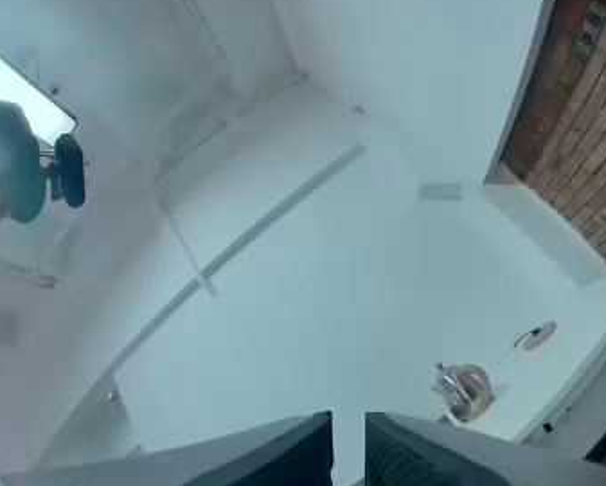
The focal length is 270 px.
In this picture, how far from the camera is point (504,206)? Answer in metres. Estimated at 1.035 metres.
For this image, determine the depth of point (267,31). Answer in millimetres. 1728 millimetres.
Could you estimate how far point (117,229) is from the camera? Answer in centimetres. Somewhere near 208.5 centimetres.
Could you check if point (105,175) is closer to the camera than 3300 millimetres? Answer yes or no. Yes
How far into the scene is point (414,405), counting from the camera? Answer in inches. Close to 38.1 inches.
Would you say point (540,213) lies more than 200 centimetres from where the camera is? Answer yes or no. No
